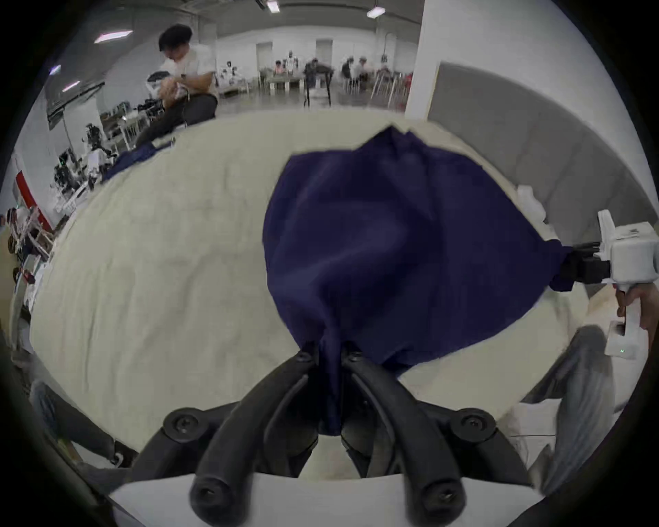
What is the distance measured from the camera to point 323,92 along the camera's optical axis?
2.09m

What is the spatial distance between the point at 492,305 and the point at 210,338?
300 millimetres

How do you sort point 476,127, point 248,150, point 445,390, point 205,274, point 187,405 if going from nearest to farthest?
1. point 187,405
2. point 445,390
3. point 205,274
4. point 248,150
5. point 476,127

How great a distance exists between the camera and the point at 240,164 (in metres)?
0.33

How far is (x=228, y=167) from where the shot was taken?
32.5cm

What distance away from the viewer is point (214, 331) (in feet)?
0.54

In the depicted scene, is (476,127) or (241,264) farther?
(476,127)

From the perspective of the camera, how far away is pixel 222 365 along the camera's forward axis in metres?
0.15

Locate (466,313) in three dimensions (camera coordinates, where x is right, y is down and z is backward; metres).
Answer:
(0.140, 0.050, -0.164)

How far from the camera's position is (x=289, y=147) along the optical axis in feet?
1.23

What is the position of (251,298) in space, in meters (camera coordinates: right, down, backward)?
(-0.080, 0.035, -0.187)

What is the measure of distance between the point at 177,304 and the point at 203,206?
163 millimetres

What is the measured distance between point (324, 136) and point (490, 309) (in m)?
0.49

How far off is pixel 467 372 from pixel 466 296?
86 millimetres

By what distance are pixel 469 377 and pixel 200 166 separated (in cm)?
57.8

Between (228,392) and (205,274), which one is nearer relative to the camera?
(228,392)

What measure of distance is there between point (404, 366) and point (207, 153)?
1.848 feet

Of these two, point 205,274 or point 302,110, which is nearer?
point 205,274

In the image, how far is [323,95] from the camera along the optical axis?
212.8cm

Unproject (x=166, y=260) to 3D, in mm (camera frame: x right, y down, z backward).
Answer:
(-219, -5, -203)

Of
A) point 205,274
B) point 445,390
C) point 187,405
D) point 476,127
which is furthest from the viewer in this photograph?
point 476,127

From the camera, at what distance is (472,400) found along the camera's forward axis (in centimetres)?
13.7

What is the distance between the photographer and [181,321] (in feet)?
0.54
